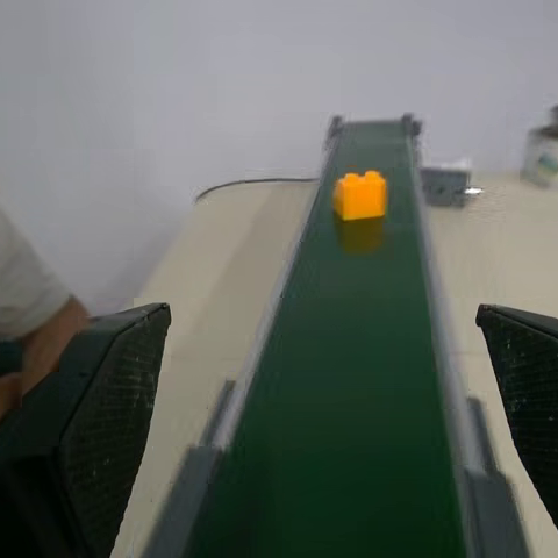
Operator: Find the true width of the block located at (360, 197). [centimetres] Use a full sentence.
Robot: Edge to edge, the block located at (360, 197) spans 3.9 centimetres.
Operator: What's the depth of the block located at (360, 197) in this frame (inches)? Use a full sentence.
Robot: From the viewpoint of this photo, the block located at (360, 197) is 13.0 inches away.
